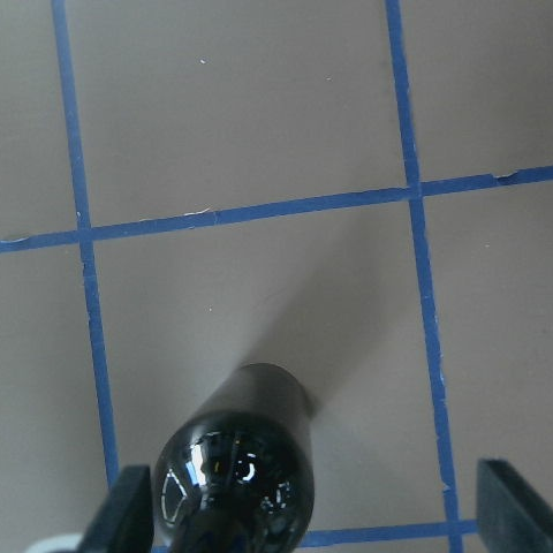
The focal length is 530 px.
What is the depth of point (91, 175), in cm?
39.2
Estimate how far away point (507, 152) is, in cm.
36.8
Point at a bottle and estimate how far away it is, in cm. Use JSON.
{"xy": [234, 484], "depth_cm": 21.1}
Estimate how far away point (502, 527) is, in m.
0.130
